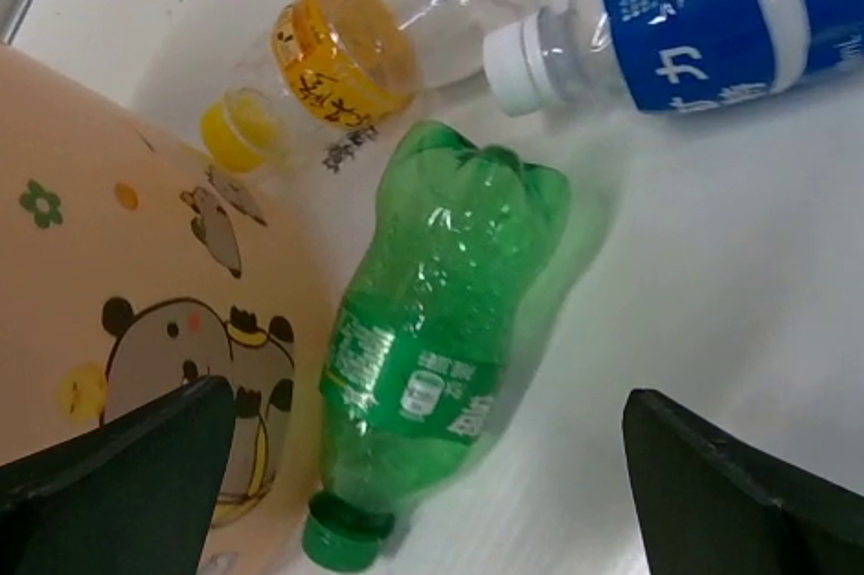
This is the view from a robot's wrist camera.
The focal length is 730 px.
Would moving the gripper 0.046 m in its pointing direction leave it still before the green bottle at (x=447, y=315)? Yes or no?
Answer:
yes
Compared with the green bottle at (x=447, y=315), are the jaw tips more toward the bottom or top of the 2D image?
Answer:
bottom
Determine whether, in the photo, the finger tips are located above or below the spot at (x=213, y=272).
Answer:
below
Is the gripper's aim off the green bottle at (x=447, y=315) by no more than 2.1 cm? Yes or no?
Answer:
no
